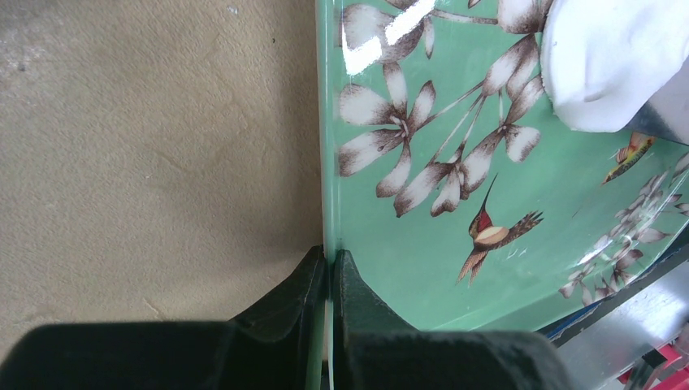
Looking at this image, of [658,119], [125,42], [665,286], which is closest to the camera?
[125,42]

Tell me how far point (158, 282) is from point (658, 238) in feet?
1.206

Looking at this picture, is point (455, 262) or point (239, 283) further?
point (455, 262)

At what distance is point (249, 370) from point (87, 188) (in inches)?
3.57

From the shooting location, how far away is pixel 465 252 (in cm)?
19.1

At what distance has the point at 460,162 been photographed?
0.151 metres

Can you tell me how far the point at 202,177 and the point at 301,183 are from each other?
1.36 inches

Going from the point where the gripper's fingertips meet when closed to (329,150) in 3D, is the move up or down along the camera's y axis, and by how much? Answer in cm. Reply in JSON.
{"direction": "up", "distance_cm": 4.1}

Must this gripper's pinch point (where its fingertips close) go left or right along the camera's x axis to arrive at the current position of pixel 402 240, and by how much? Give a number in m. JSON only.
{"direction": "right", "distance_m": 0.033}

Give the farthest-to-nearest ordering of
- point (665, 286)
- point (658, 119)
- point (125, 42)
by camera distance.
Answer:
point (665, 286), point (658, 119), point (125, 42)

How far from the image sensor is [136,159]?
102 millimetres

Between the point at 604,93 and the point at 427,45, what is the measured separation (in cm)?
9.4

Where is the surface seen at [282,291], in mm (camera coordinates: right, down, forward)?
(-18, 25, 94)

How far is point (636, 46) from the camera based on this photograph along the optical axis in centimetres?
14.1

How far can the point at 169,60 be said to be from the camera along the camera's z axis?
0.091m

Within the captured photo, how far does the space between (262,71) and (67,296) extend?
0.103 meters

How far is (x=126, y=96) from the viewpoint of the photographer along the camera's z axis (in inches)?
3.61

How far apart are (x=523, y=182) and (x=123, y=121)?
17.1 centimetres

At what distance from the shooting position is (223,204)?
0.123 meters

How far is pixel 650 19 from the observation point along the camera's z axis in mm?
135

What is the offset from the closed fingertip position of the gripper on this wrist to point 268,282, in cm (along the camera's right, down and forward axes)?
(-2.8, 1.3, 0.6)

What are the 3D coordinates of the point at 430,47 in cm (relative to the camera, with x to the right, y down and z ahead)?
(2.7, -5.0, 11.5)

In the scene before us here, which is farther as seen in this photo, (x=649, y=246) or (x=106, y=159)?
(x=649, y=246)

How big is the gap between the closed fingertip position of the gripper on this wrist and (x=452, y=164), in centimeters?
6.4

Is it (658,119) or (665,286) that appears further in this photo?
(665,286)

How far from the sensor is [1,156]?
88mm

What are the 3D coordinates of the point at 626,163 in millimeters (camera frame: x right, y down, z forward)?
(165, -20, 206)
